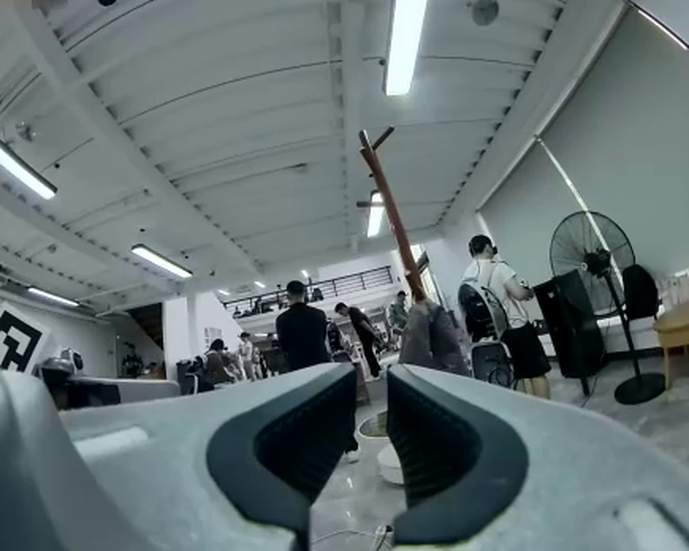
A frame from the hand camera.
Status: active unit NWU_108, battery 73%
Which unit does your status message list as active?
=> The active unit is NWU_108.
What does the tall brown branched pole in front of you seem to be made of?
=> Probably wood.
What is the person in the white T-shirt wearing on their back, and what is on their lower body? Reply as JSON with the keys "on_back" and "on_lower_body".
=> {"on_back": "backpack", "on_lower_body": "dark shorts"}
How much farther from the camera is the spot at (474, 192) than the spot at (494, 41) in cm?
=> 198
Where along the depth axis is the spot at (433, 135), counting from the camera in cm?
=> 223
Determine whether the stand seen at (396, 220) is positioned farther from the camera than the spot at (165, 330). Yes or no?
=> no
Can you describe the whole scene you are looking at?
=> I see a large indoor space with a white ribbed ceiling and long bright lights, and several people standing or working around the room. My two gripper jaws fill the bottom of the view, with a brown coat-rack-like pole beyond them. On the right there is a black standing fan near a person in a white T-shirt, and a railing runs along an upper level at the back.
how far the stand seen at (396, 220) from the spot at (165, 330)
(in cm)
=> 545
